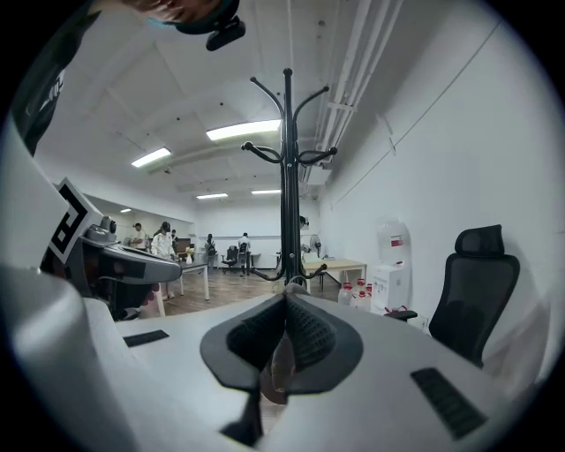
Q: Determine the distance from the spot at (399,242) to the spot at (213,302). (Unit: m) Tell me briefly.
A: Around 3.48 metres.
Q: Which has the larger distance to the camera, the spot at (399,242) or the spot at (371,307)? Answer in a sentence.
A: I think the spot at (371,307).
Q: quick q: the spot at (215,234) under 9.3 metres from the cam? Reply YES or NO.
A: YES
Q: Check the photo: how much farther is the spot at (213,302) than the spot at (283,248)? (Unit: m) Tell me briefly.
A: 2.21 metres, approximately.
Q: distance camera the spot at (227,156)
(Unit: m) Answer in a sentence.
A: The depth is 3.23 metres.
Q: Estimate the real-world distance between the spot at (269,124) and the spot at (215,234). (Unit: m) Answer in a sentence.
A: My estimate is 5.25 metres.
